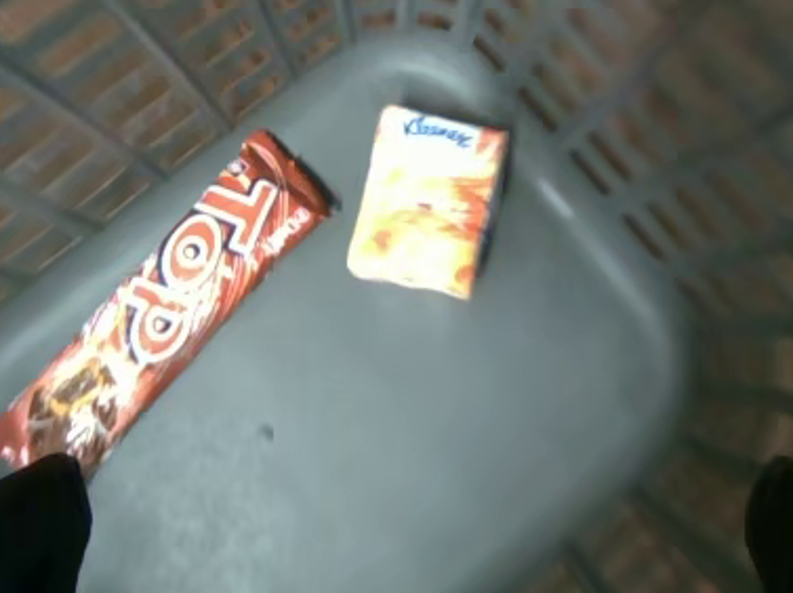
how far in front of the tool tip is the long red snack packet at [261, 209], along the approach 0.200 m
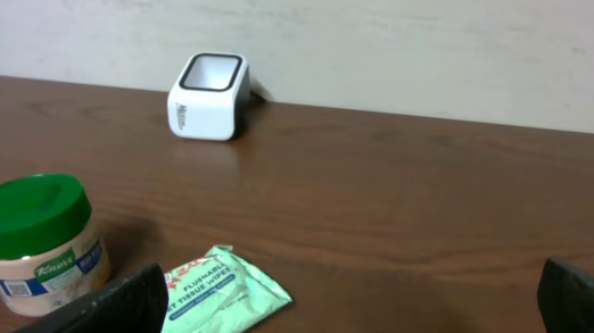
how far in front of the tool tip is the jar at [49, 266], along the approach 0.112 m
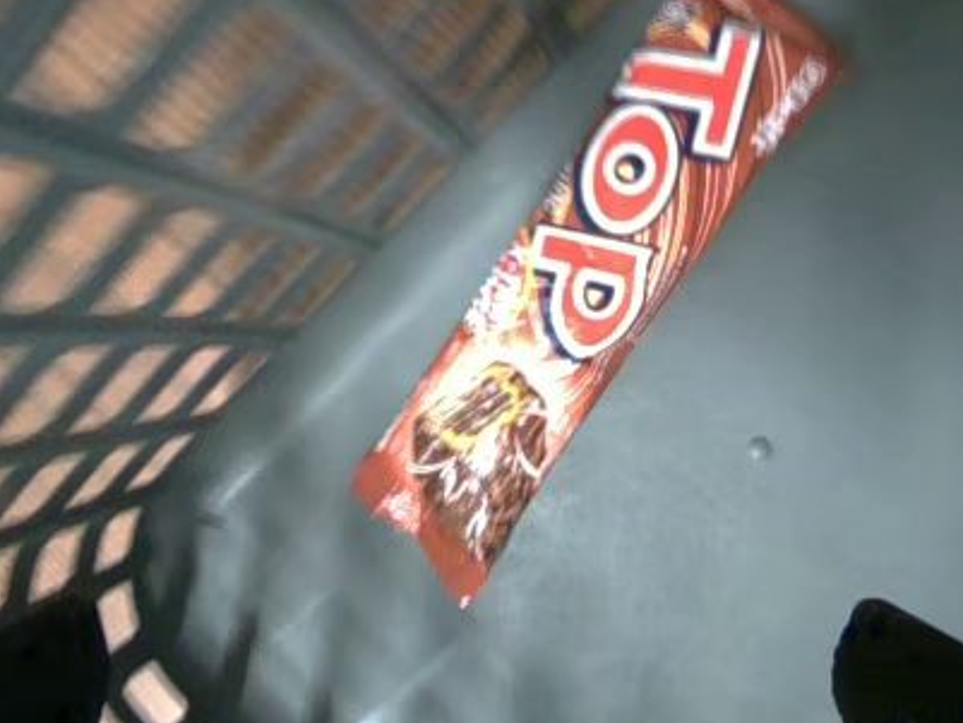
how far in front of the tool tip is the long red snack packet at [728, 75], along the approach 0.135 m
